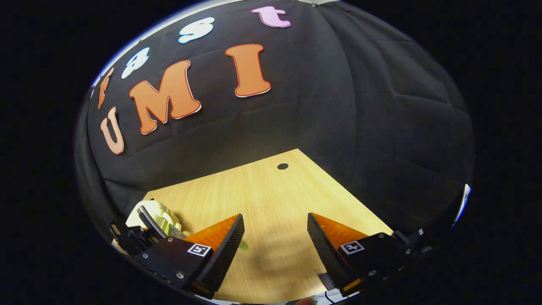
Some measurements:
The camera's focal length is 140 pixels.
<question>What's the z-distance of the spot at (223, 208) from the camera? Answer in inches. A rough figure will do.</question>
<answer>Close to 18 inches.</answer>
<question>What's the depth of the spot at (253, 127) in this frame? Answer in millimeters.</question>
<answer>628 millimeters from the camera.</answer>
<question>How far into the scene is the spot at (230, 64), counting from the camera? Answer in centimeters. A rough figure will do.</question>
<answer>The spot at (230, 64) sits about 42 centimeters away.</answer>
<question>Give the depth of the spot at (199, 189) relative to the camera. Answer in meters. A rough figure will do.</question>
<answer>Roughly 0.59 meters from the viewpoint.</answer>
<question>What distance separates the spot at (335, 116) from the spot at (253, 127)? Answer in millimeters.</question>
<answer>Straight line: 429 millimeters.</answer>
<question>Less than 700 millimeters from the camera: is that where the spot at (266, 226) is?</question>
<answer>Yes.</answer>
